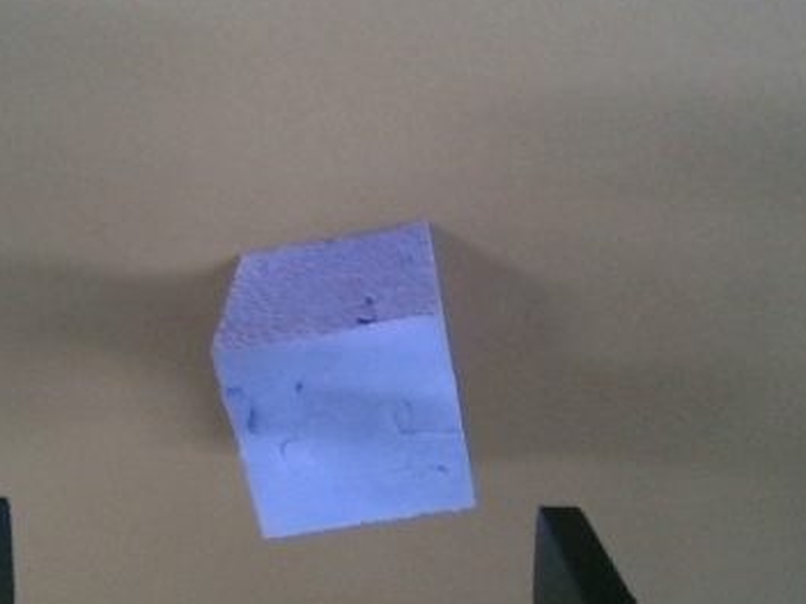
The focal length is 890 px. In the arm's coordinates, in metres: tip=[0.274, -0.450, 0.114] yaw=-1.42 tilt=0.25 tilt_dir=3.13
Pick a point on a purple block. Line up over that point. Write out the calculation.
Purple block: pixel (347, 389)
Going straight down, the gripper lands at: (298, 380)
Offset right in the image ≈ 0.012 m
Offset up in the image ≈ -0.003 m
Image right, in the arm's axes = (cos(yaw), sin(yaw)) = (cos(-1.42), sin(-1.42)) = (0.150, -0.989)
Image up, in the arm's axes = (-sin(yaw), cos(yaw)) = (0.989, 0.150)
Move = offset right × image right + offset up × image up = 0.012 × (0.150, -0.989) + (-0.003) × (0.989, 0.150) = (-0.001, -0.012) m
Target = tip + move = (0.274, -0.450) + (-0.001, -0.012) = (0.273, -0.462) m
Length of the move = √((-0.001)² + (-0.012)²) = 0.012 m
Lined up before moving (within 0.02 m)? 0.012 < 0.02, so yes
